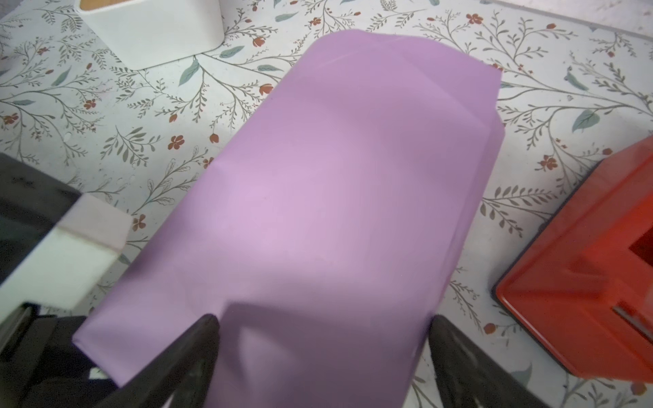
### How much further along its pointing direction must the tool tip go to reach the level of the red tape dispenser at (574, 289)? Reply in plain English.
2.1 cm in the pointing direction.

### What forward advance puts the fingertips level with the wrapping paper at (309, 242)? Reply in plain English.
2.3 cm forward.

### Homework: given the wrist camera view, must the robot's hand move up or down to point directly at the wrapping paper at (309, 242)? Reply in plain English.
The gripper should go up.

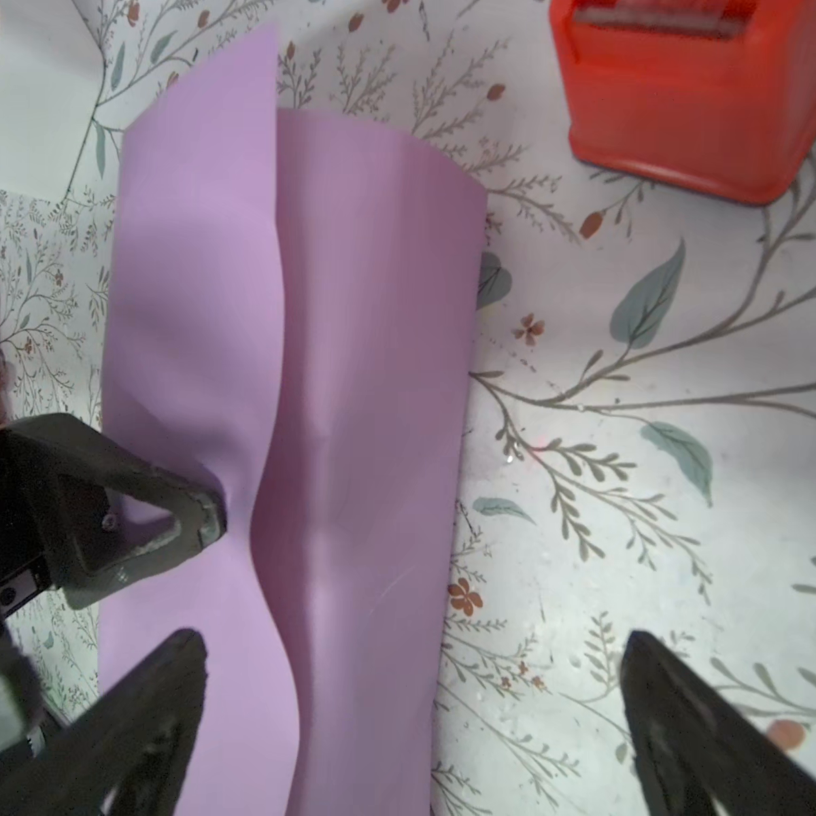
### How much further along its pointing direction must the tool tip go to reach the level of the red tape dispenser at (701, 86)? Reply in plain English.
4.6 cm in the pointing direction.

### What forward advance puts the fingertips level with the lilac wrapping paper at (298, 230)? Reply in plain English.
6.1 cm forward.

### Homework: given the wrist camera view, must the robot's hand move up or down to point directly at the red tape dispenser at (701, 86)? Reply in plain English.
The gripper should go up.

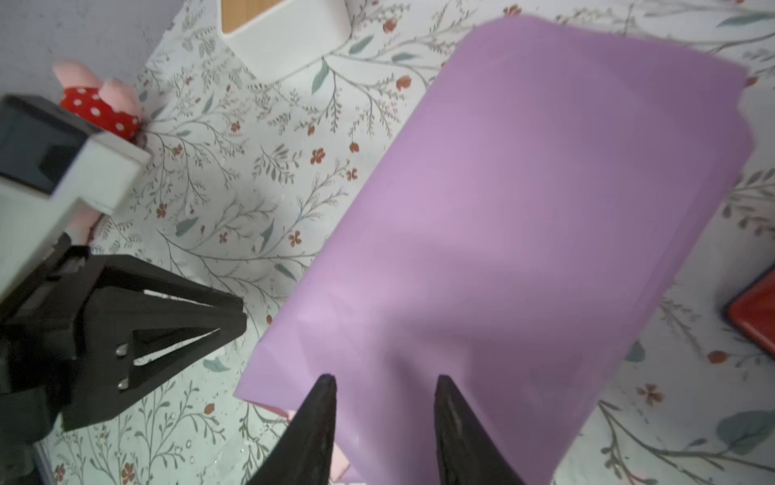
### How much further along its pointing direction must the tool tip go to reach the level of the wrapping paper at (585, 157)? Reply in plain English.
5.9 cm in the pointing direction.

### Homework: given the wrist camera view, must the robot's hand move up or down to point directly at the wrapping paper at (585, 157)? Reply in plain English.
The gripper should go up.

